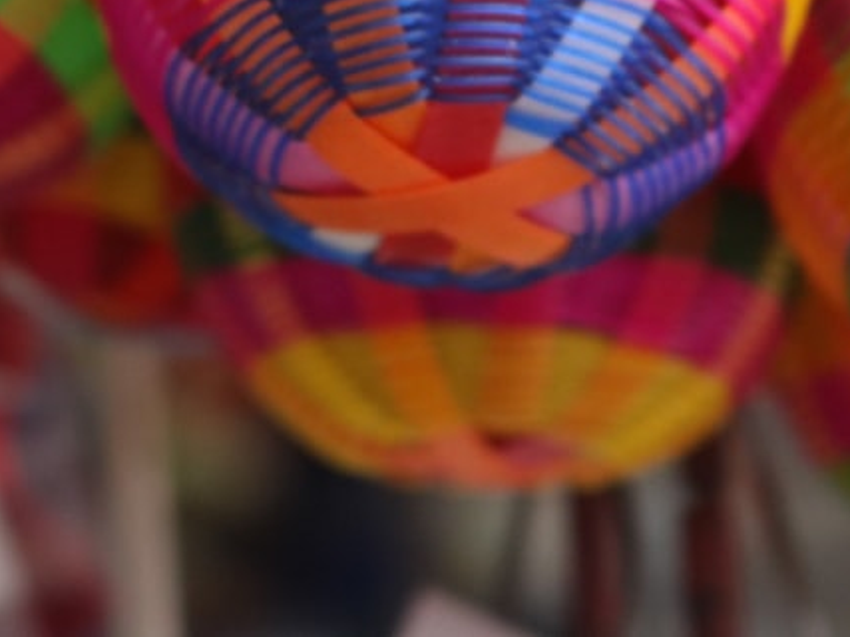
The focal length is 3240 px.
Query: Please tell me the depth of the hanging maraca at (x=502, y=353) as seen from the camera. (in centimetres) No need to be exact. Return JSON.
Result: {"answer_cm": 44}
